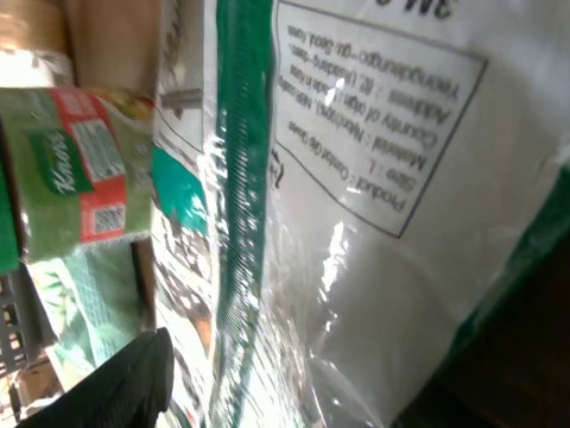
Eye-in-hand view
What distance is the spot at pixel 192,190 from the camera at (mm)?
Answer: Roughly 128 mm from the viewpoint.
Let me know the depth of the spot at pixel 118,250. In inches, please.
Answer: 7.9 in, roughly.
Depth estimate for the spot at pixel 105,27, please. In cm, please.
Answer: Approximately 19.3 cm.
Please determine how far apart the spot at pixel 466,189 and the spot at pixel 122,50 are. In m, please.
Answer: About 0.177 m, straight-line.
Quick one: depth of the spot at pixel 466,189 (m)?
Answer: Approximately 0.063 m.
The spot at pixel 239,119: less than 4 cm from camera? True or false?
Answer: false
